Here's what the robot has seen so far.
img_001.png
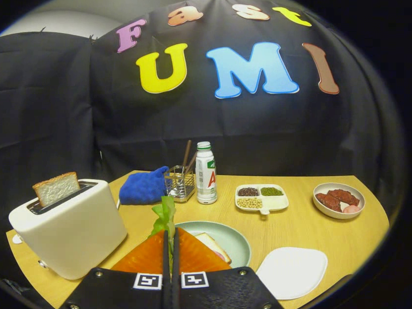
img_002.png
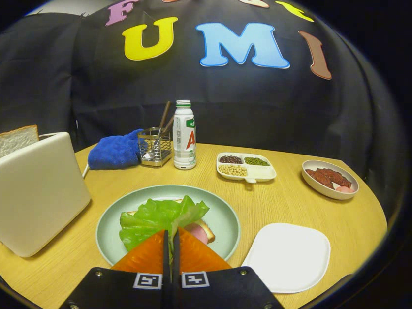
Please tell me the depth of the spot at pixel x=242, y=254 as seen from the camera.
0.187 m
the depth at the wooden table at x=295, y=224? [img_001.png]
0.330 m
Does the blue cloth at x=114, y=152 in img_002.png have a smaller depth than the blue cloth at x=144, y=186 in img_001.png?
yes
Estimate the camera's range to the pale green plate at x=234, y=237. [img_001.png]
0.299 m
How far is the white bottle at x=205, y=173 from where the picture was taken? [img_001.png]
0.460 m
